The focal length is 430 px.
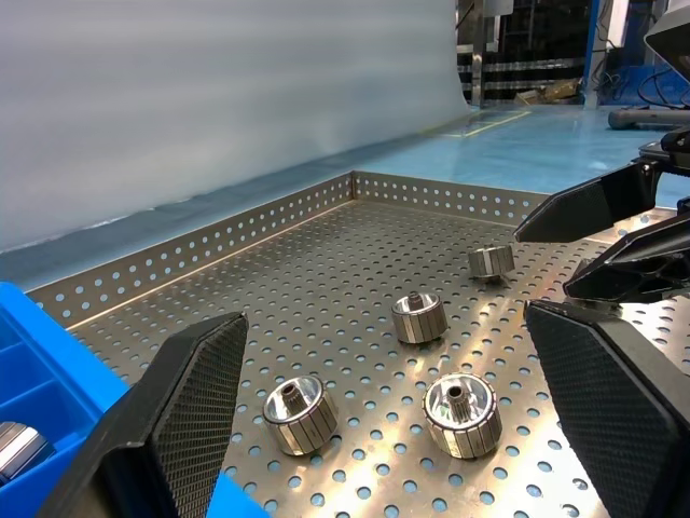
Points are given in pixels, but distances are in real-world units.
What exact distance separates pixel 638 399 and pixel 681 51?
0.214 metres

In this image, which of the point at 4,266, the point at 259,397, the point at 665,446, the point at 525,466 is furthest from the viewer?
the point at 4,266

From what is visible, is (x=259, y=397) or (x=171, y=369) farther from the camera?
(x=259, y=397)

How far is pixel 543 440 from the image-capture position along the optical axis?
0.213 meters

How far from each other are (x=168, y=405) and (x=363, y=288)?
0.320m

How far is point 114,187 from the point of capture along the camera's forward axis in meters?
0.544

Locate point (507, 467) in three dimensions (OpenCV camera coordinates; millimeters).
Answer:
(78, 99, 203)

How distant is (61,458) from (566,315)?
185 mm

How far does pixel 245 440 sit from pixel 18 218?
42.3cm

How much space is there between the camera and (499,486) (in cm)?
19.5

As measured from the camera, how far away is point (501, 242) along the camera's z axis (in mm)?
440

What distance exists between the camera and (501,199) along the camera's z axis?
481 millimetres

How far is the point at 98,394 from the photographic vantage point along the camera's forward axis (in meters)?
0.159

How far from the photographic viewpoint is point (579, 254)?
1.293 feet

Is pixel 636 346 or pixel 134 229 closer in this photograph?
pixel 636 346

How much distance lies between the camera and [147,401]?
0.066 m

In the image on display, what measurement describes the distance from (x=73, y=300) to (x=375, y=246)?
287 mm

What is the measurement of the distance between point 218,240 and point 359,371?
23.7 cm

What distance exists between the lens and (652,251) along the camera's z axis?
0.189 meters

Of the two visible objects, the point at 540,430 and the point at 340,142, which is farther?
the point at 340,142

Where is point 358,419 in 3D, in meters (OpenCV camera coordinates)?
(0.008, 0.088, 0.241)

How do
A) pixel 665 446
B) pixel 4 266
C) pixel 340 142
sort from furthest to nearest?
pixel 340 142, pixel 4 266, pixel 665 446

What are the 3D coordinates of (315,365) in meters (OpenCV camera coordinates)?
(-0.020, 0.070, 0.292)
